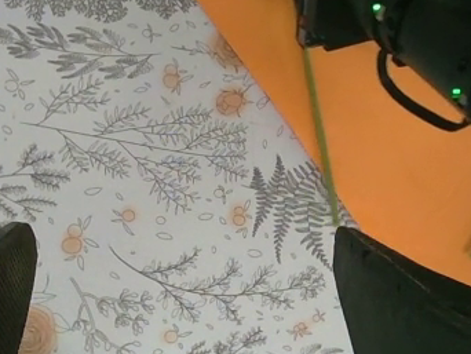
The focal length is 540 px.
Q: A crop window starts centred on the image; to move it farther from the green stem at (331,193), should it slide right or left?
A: Left
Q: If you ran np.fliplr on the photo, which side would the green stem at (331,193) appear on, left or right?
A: Left
